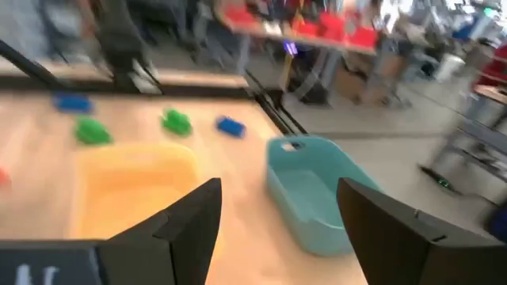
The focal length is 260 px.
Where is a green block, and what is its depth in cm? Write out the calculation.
Position in the image: (177, 125)
Edge pixels: (163, 116), (191, 129)
Size in pixels = √((191 - 163)² + (129 - 116)²) = 31 px
Real size ≈ 6.2 cm
Depth = focal length × real size / size in pixels = 260 × 6.2 / 31 = 52.0 cm
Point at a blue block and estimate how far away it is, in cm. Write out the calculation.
Position in the image: (231, 127)
Edge pixels: (217, 121), (244, 132)
Size in pixels = √((244 - 217)² + (132 - 121)²) = 29 px
Real size ≈ 6.6 cm
Depth = focal length × real size / size in pixels = 260 × 6.6 / 29 = 59.2 cm
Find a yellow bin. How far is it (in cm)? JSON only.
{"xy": [136, 177], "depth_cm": 36.9}
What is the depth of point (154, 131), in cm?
52.5
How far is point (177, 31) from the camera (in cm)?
371.8
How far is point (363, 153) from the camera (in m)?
2.40
